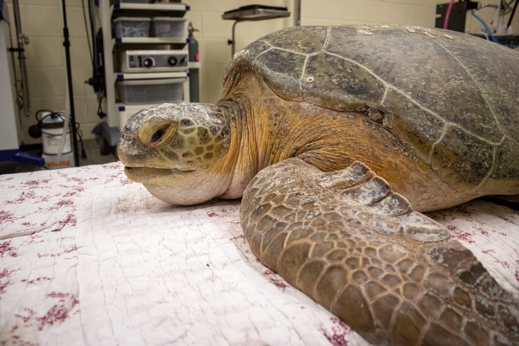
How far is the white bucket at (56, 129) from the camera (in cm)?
229.3
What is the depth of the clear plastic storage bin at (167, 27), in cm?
209.6
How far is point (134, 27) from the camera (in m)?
2.051
